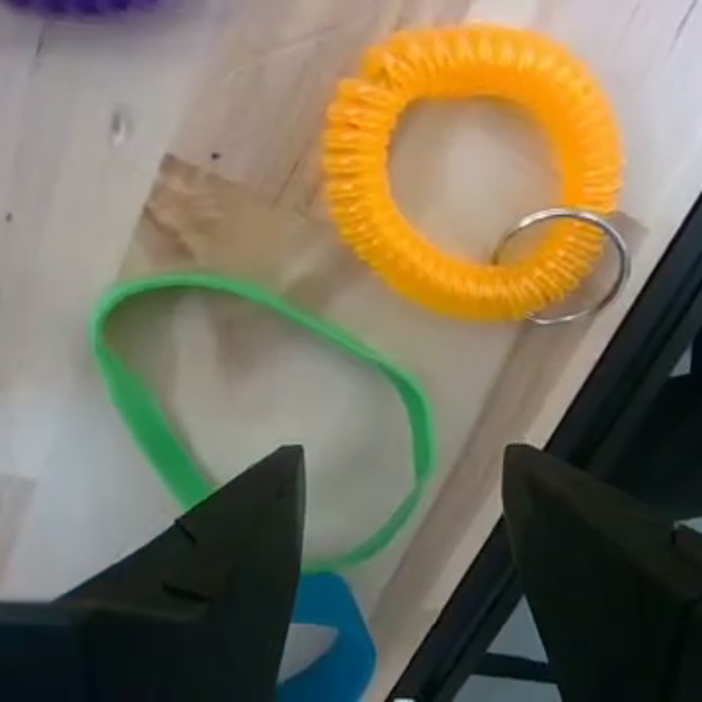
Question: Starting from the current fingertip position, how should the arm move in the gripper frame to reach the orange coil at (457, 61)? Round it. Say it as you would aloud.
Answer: Right one centimetre, up six centimetres and forward one centimetre

